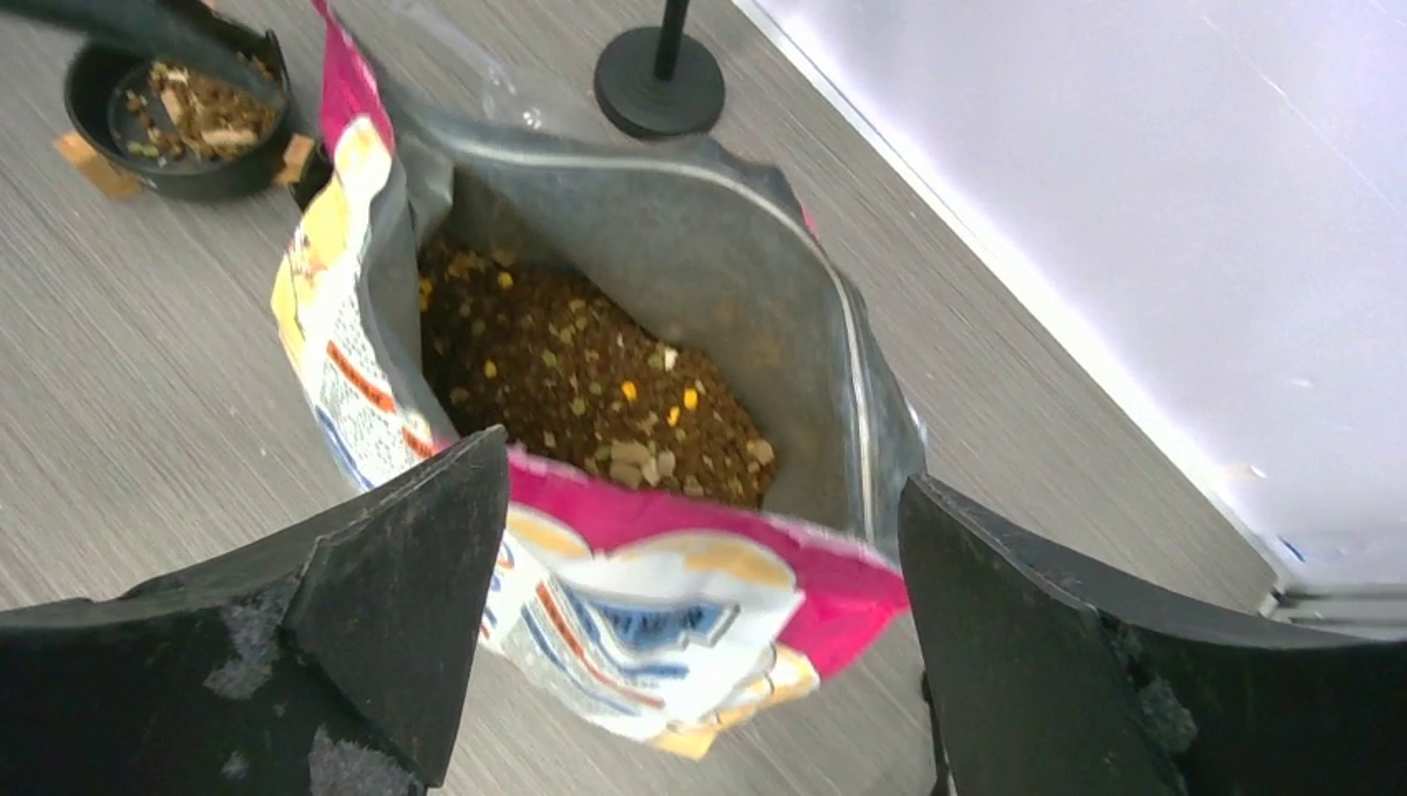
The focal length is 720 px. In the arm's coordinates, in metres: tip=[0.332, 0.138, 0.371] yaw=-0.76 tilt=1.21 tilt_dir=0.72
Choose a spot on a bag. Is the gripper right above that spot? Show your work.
Bag: at (681, 609)
Spot straight below the gripper: (654, 516)
Offset right in the picture ≈ 0.017 m
Offset up in the picture ≈ -0.022 m
Picture right, in the arm's axes = (cos(yaw), sin(yaw)) = (cos(-0.76), sin(-0.76)) = (0.725, -0.689)
Picture up, in the arm's axes = (-sin(yaw), cos(yaw)) = (0.689, 0.725)
Move = offset right · picture right + offset up · picture up = 0.017 · (0.725, -0.689) + (-0.022) · (0.689, 0.725) = (-0.003, -0.028) m
New position = tip + move = (0.332, 0.138) + (-0.003, -0.028) = (0.329, 0.110) m
Length of the move = √((-0.003)² + (-0.028)²) = 0.028 m
Lined up (within 0.02 m)? 0.028 ≥ 0.02, so no
